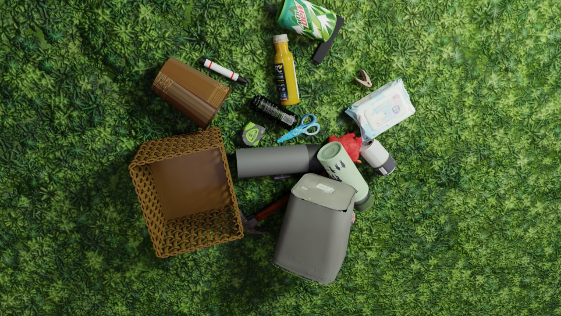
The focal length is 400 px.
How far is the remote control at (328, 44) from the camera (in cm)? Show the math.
Opposite edges: (342, 17), (315, 61)
True size parallel to the image plane ≈ 14.3 cm
Size in the image = √((342 − 315)² + (61 − 17)²) = 52 px
Depth = focal length × true size ÷ size in the image = 400 × 14.3 ÷ 52 = 110.0 cm
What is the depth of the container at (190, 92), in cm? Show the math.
Opposite edges: (158, 71), (219, 109)
True size parallel to the image plane ≈ 18.3 cm
Size in the image = √((219 − 158)² + (109 − 71)²) = 72 px
Depth = focal length × true size ÷ size in the image = 400 × 18.3 ÷ 72 = 101.7 cm
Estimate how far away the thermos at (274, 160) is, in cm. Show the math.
Opposite edges: (236, 163), (317, 158)
True size parallel to the image plane ≈ 23.0 cm
Size in the image = √((317 − 236)² + (163 − 158)²) = 81 px
Depth = focal length × true size ÷ size in the image = 400 × 23.0 ÷ 81 = 113.6 cm
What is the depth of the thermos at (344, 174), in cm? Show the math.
Opposite edges: (325, 144), (368, 208)
True size parallel to the image plane ≈ 22.0 cm
Size in the image = √((368 − 325)² + (208 − 144)²) = 77 px
Depth = focal length × true size ÷ size in the image = 400 × 22.0 ÷ 77 = 114.3 cm
